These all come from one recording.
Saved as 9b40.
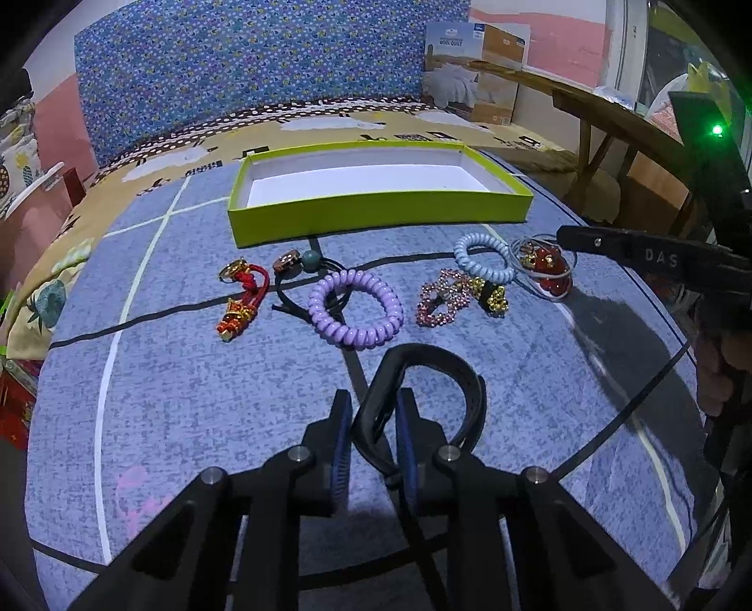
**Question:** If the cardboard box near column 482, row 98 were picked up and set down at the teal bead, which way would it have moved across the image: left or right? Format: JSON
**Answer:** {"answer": "left"}

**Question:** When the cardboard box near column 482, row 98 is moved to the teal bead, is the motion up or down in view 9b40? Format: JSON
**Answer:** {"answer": "down"}

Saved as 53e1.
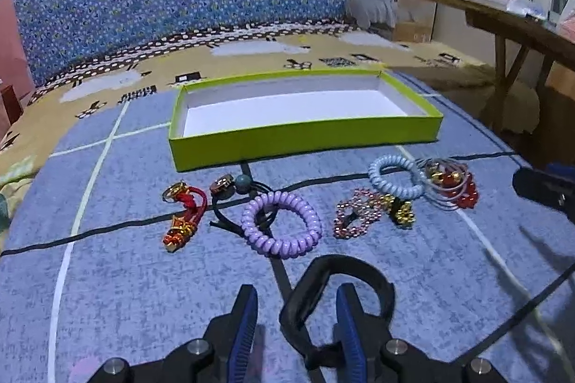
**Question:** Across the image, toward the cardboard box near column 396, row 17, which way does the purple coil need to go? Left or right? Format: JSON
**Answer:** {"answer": "right"}

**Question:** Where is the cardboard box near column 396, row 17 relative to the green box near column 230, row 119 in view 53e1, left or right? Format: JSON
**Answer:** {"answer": "right"}

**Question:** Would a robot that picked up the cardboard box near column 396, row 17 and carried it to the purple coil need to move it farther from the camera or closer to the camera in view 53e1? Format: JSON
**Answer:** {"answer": "closer"}

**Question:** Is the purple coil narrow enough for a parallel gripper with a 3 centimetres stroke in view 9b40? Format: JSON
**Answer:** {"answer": false}

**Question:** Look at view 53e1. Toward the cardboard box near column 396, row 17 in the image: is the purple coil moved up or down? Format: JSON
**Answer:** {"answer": "up"}

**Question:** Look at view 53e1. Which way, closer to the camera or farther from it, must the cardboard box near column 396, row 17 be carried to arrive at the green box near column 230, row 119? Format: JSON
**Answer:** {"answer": "closer"}

